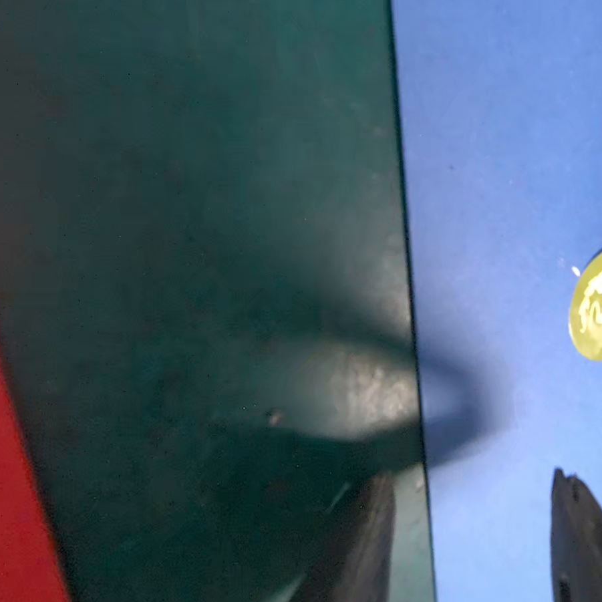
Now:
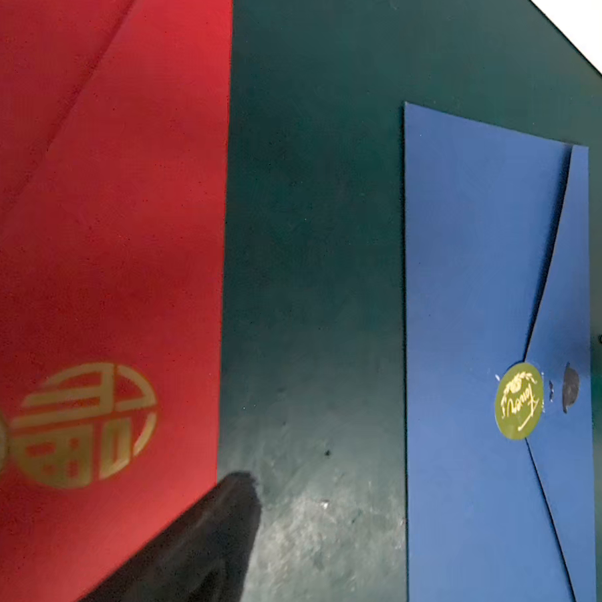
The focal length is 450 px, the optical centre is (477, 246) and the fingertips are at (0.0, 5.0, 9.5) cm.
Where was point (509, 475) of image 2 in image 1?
[588, 408]
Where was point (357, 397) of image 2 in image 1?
[324, 319]
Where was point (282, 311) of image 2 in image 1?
[116, 162]
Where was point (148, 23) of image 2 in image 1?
out of view
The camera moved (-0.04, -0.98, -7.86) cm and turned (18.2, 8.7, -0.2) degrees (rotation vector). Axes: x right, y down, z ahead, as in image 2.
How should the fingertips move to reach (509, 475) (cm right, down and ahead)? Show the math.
Match in image 1: (588, 408)
Lens distortion: small
Without the rotation = (588, 408) rotated by (-18.2, -8.7, 0.2) degrees = (530, 590)
Parallax in y = 590 - 475 = 115 px
Pixels from centre = 590 - 246 = 344 px
Depth = (focal length * move down - pixels from centre * move ahead) / parallax = (450 * (-0.98) - 344 * (-7.86)) / 115 = (-441 - (-2703.84)) / 115 = 2262.84 / 115 = 19.7 cm
Right of the camera ≈ 1.4 cm
Down from the camera ≈ 9.4 cm
From the fingertips = (right, down, depth) - fingertips = (1.4, 9.4, 19.7) - (0.0, 5.0, 9.5) = (1.4, 4.4, 10.2) cm
Between the fingers? no
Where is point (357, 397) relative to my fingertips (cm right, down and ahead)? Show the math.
Match in image 1: (324, 319)
Lens distortion: small
Without the rotation = (324, 319) rotated by (-18.2, -8.7, 0.2) degrees = (218, 491)
Parallax in x = 218 - 357 = -139 px
Pixels from centre = 218 - 477 = -259 px
Depth = (focal length * move right - pixels from centre * move ahead) / parallax = (450 * (-0.04) - (-259) * (-7.86)) / (-139) = (-18 - 2035.74) / (-139) = -2053.74 / (-139) = 14.8 cm
Right of the camera ≈ -3.9 cm
Down from the camera ≈ 4.6 cm
From the fingertips = (right, down, depth) - fingertips = (-3.9, 4.6, 14.8) - (0.0, 5.0, 9.5) = (-3.9, -0.4, 5.3) cm
Between the fingers? no
